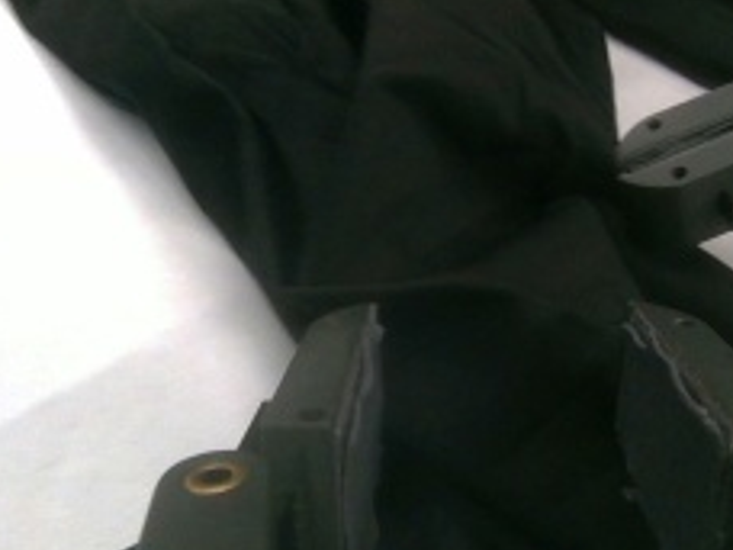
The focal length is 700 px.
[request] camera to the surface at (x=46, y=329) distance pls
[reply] 5.2 in
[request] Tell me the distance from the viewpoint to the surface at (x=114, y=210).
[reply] 5.8 in
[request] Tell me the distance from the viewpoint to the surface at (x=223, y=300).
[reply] 5.6 in
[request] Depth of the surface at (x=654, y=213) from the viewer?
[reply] 5.2 in
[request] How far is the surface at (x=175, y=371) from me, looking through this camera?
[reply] 5.2 in
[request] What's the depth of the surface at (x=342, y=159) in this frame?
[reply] 6.0 in
